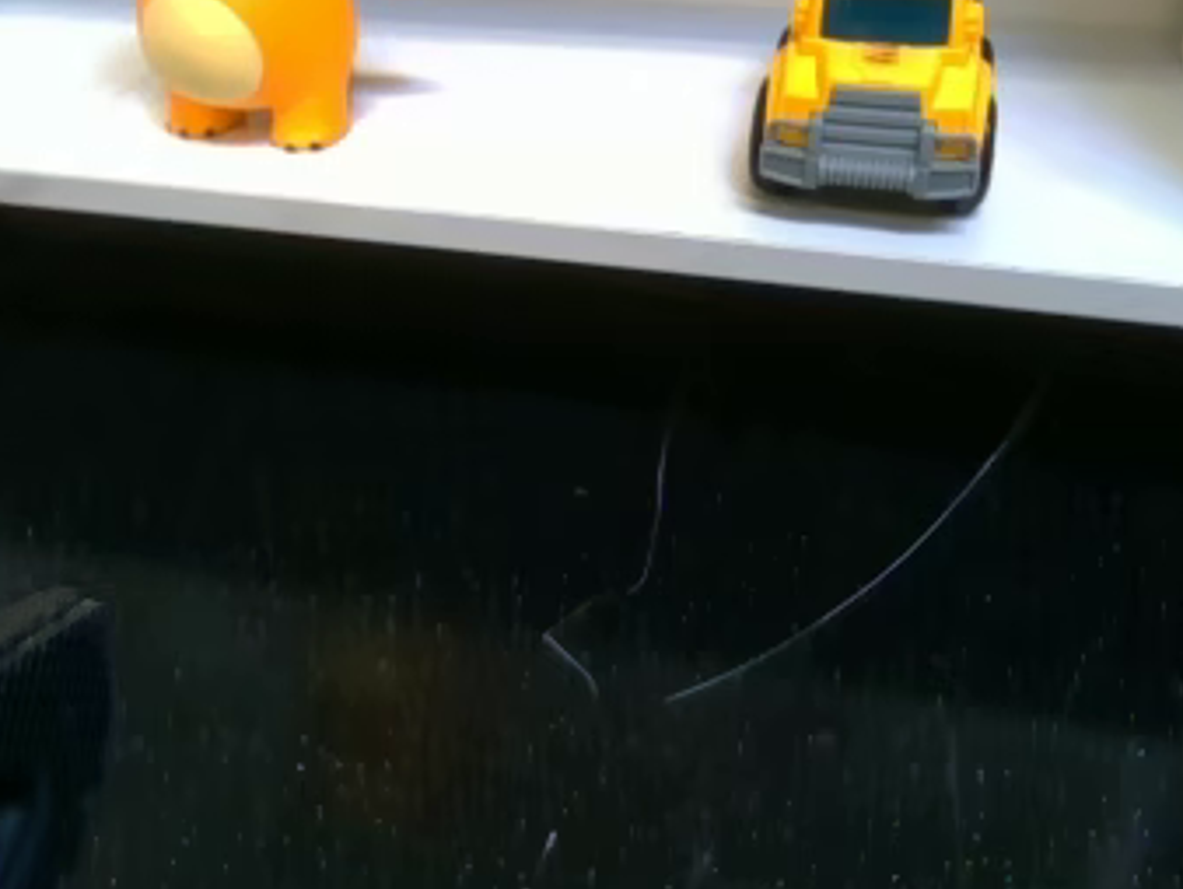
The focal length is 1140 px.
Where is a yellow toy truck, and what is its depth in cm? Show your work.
Position in the image: (880, 113)
Opposite edges: (785, 35), (990, 55)
Apparent size = sqrt((990 - 785)^2 + (55 - 35)^2) = 206 px
True size ≈ 5.2 cm
Distance from the camera = focal length * true size / apparent size = 1140 * 5.2 / 206 = 28.8 cm
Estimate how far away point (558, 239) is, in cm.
31.2
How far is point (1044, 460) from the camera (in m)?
0.360
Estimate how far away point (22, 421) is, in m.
0.392
